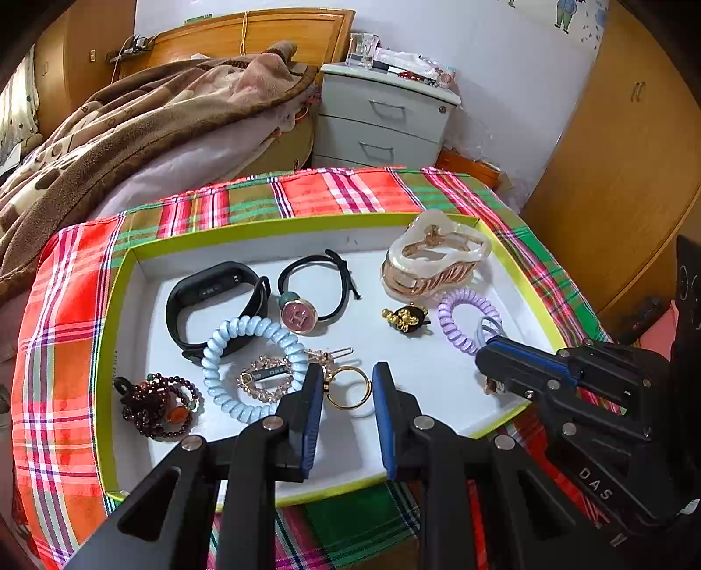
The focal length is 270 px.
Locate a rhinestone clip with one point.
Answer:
[263, 377]

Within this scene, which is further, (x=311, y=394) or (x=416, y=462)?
(x=311, y=394)

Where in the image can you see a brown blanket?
(131, 119)

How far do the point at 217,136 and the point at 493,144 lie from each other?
3.799ft

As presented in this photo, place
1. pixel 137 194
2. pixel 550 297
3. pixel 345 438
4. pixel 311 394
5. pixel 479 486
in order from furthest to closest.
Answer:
pixel 137 194 > pixel 550 297 > pixel 345 438 > pixel 311 394 > pixel 479 486

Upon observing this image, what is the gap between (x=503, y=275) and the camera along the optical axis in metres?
0.195

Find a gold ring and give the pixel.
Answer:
(348, 407)

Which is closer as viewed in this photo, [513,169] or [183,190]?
[183,190]

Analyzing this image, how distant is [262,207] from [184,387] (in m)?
0.154

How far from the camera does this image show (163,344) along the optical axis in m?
0.133

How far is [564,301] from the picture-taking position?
218mm

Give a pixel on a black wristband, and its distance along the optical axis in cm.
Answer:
(210, 285), 14.7 cm

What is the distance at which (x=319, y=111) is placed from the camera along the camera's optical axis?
655 mm

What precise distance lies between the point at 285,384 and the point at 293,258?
0.090m

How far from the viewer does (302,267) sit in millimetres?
182

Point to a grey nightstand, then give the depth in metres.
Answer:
[381,119], 0.644 metres

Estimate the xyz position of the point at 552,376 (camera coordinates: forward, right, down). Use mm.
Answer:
(100, 101, 37)

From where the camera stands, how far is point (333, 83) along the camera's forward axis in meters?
0.575

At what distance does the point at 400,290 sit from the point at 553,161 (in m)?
1.339

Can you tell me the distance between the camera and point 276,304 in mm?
162

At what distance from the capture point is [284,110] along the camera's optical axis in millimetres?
537

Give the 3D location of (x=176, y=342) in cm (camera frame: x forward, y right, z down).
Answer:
(12.4, -9.3, 2.2)

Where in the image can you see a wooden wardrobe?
(614,176)
